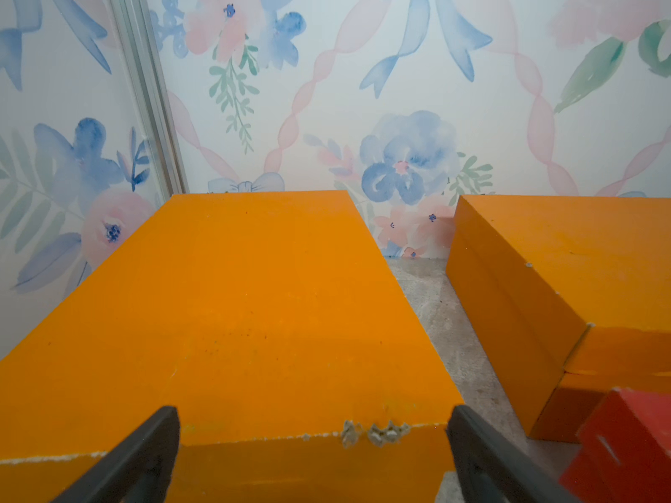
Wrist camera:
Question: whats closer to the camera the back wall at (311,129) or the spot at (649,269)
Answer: spot at (649,269)

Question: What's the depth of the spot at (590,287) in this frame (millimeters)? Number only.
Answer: 221

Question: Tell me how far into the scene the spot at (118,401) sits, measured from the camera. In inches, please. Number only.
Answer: 5.2

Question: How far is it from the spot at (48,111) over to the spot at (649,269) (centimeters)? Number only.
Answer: 59.2

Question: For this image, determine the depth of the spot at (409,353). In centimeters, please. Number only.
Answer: 16.3

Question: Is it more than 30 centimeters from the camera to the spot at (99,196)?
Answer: Yes.

